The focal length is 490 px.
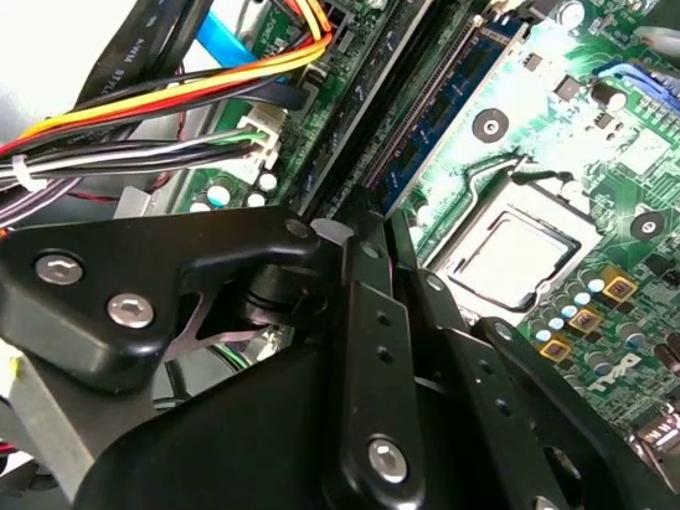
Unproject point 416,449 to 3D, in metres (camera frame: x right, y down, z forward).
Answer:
(0.011, 0.028, 0.070)

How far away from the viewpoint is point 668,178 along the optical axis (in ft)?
0.566

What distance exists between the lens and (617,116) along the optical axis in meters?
0.162

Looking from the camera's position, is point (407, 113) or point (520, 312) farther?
point (520, 312)

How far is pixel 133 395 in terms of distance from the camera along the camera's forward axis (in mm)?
72

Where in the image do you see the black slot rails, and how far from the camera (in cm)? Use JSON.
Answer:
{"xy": [367, 98], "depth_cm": 13.8}

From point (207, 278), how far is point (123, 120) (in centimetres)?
4.6

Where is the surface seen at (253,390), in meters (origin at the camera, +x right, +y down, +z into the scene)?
(-0.013, 0.021, 0.076)

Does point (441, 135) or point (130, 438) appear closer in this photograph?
point (130, 438)

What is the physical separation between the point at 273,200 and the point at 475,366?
103 mm

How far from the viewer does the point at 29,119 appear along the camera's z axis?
0.180 m

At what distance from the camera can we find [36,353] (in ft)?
0.229

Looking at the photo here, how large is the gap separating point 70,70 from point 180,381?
146 millimetres

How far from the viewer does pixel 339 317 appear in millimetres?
97

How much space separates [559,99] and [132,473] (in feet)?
0.521

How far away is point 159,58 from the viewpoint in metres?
0.109

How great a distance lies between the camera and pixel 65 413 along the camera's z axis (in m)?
0.066
